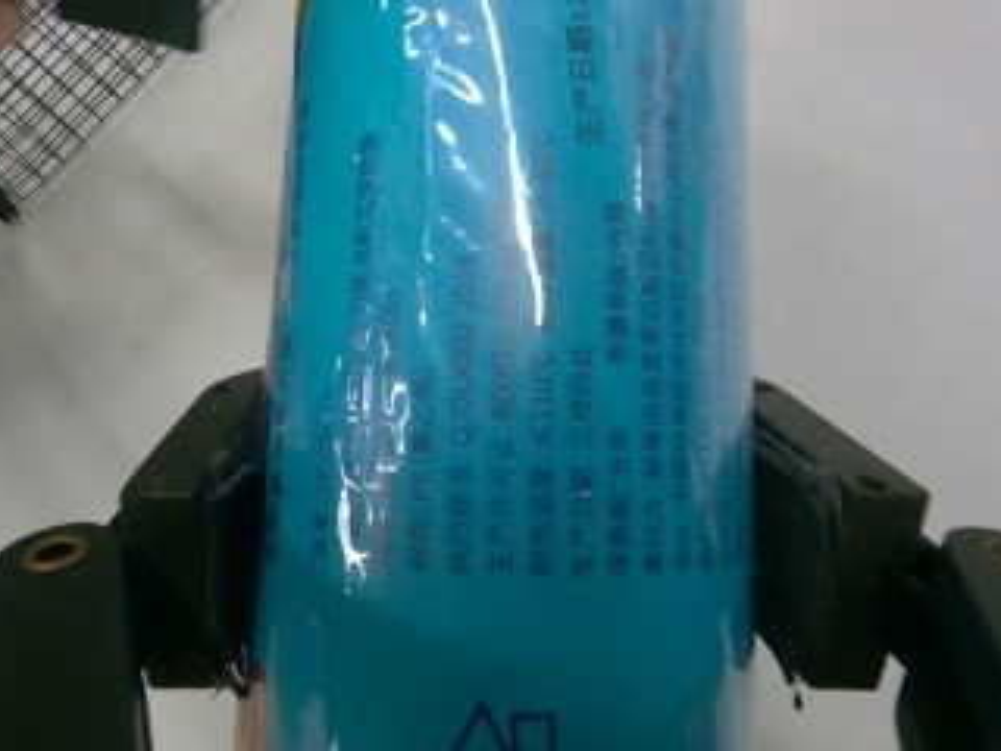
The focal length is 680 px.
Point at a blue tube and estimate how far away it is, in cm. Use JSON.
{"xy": [505, 608], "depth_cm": 6.2}
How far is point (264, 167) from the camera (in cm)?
26.0
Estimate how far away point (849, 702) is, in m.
0.140
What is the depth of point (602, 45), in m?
0.067
